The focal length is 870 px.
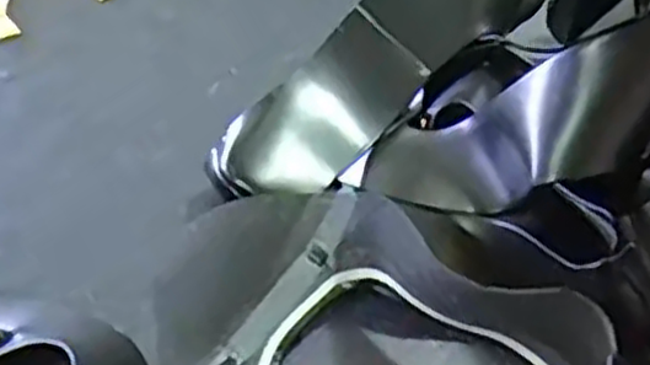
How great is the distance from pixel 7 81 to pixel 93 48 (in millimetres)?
69

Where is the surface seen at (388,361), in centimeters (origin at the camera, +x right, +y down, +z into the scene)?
(3.5, 9.7, 46.9)

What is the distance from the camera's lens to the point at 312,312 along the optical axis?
0.48 meters

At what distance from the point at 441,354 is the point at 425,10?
8.83 inches

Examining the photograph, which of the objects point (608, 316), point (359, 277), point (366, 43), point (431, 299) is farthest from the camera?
point (366, 43)

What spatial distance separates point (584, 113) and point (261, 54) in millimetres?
301

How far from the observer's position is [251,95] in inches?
24.85

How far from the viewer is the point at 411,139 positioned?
51.4cm

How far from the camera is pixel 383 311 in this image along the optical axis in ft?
1.61

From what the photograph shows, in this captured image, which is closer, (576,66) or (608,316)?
(608,316)

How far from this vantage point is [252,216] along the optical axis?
49.8 centimetres

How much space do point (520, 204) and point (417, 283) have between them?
7.5 cm

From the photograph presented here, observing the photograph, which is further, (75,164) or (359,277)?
(75,164)

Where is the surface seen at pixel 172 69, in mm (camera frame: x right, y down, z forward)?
(-115, -86, 661)

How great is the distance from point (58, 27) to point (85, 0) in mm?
41

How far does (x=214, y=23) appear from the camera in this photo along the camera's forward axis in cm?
69.9

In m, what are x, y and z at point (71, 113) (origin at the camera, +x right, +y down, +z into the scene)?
(-0.180, -0.049, 0.626)

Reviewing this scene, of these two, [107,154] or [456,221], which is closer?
[456,221]

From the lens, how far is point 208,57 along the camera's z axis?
2.187ft

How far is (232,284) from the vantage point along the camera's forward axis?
485 mm

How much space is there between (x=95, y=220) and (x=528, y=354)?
11.09 inches

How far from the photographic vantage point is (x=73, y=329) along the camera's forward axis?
0.48 metres

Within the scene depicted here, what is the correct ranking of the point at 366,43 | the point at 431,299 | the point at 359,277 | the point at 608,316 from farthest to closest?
the point at 366,43, the point at 359,277, the point at 431,299, the point at 608,316
